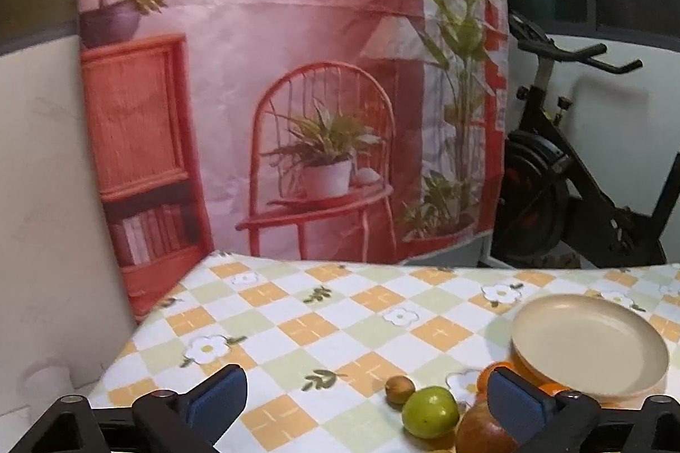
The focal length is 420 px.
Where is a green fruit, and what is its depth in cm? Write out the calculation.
Location: (430, 412)
Opposite edges: (402, 423), (458, 404)
Size in pixels = √((458 - 402)² + (423 - 404)²) = 59 px
True size ≈ 5.0 cm
Depth = focal length × true size / size in pixels = 420 × 5.0 / 59 = 35.6 cm
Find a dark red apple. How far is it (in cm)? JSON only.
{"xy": [483, 435], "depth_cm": 28.7}
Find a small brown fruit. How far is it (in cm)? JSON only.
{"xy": [400, 390], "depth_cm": 38.0}
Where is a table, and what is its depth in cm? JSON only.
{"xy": [318, 331], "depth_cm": 50.0}
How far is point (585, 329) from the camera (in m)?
0.473
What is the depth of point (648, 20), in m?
1.126
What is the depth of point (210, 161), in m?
0.820
